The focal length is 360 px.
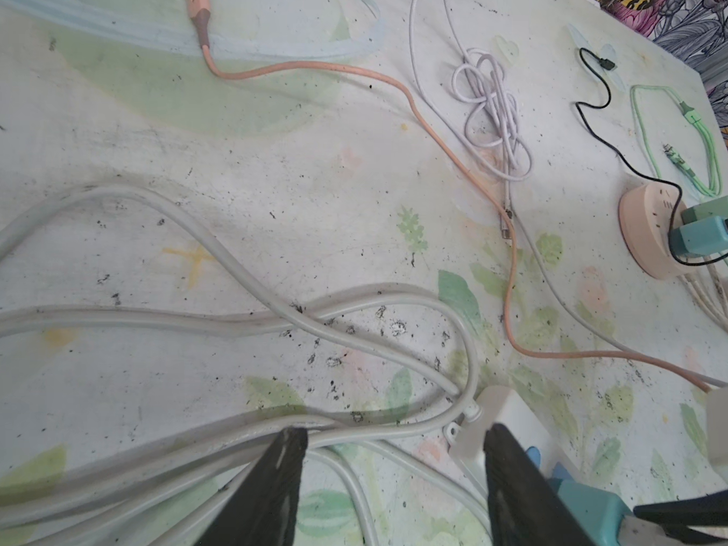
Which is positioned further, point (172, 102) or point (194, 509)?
point (172, 102)

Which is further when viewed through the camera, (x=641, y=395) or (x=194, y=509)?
(x=641, y=395)

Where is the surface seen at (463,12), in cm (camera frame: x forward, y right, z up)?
(35.7, 10.5, 25.9)

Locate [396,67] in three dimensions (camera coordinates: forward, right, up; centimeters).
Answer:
(29.9, 2.8, 16.6)

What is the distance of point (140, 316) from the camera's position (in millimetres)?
189

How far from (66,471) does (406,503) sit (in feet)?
0.535

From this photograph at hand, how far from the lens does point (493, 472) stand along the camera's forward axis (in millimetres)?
90

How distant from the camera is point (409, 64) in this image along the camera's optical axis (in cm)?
30.7

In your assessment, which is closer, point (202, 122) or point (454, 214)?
point (202, 122)

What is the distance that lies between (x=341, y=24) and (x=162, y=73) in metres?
0.144

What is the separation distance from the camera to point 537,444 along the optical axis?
22.8 centimetres

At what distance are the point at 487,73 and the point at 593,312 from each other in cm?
24.5

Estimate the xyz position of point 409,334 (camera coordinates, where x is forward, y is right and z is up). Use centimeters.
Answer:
(24.4, 3.1, -3.8)

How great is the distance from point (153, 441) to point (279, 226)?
0.384ft

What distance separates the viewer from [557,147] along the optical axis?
0.364m

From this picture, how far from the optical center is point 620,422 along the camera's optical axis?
30.3 cm

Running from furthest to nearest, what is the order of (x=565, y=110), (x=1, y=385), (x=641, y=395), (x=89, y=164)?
(x=565, y=110) → (x=641, y=395) → (x=89, y=164) → (x=1, y=385)

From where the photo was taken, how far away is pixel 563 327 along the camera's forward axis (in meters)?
0.303

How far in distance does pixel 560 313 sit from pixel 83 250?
1.088ft

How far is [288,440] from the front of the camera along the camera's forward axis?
0.091 meters

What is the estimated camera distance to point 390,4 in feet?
1.036

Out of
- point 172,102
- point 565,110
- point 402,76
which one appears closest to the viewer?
point 172,102

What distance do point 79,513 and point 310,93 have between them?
0.799 feet
